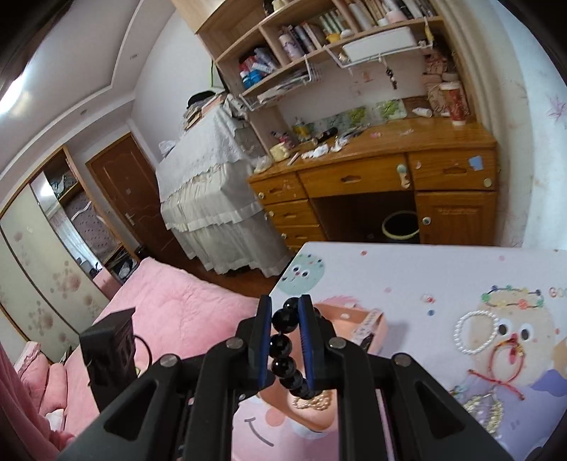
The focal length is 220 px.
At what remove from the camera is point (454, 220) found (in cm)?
63.6

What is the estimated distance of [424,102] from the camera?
75.6cm

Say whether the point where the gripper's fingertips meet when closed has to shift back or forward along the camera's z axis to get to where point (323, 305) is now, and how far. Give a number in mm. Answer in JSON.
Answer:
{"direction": "forward", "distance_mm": 195}

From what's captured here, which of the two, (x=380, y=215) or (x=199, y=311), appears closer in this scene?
(x=199, y=311)

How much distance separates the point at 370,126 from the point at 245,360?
46.25 inches

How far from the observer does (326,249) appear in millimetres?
504

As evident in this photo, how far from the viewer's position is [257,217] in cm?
134.1

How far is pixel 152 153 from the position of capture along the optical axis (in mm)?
2677

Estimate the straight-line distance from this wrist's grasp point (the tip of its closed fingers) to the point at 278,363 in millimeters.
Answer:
37

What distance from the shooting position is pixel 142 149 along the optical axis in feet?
8.71

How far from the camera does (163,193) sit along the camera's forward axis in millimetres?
2027

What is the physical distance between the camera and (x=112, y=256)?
2127 mm

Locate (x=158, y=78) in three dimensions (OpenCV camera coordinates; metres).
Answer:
(-1.367, -1.804, 1.537)

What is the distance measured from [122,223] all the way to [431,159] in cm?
349.9

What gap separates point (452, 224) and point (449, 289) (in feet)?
1.85

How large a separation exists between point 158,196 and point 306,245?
325.0 centimetres

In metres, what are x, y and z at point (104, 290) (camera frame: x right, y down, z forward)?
(-2.524, 0.652, 2.201)

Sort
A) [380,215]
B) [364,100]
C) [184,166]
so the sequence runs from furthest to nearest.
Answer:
1. [184,166]
2. [380,215]
3. [364,100]

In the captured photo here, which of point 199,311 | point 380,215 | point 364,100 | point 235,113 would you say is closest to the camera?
point 199,311

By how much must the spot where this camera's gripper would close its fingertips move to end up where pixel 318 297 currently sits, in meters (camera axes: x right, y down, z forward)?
(0.064, 0.066, 0.274)

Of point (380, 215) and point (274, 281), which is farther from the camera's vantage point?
point (274, 281)

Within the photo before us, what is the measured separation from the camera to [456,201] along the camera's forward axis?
0.58 meters

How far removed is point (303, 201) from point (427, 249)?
2.456ft

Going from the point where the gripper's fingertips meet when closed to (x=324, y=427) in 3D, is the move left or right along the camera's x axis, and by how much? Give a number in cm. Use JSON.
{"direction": "right", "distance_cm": 5.2}

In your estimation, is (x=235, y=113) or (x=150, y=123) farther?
(x=150, y=123)

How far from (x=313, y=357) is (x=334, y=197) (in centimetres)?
113.3

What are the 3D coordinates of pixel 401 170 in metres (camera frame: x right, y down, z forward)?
(0.412, -0.260, 0.652)
